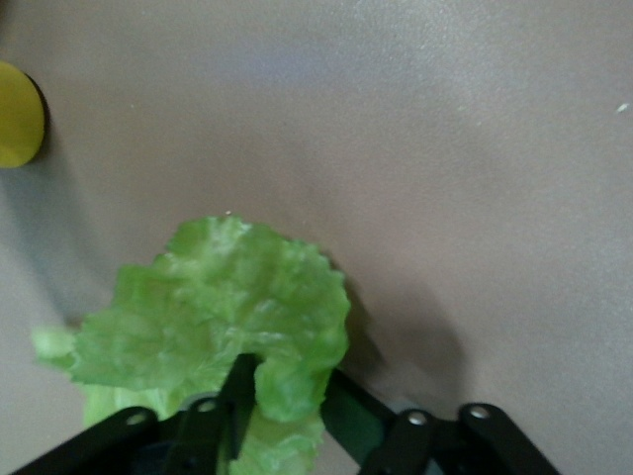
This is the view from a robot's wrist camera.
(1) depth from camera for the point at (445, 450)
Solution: 3.8 inches
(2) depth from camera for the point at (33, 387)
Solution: 8.1 inches
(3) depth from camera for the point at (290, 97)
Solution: 5.3 inches
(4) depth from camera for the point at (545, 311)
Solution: 4.6 inches
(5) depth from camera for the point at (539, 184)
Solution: 4.4 inches
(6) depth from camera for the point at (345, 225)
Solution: 5.3 inches
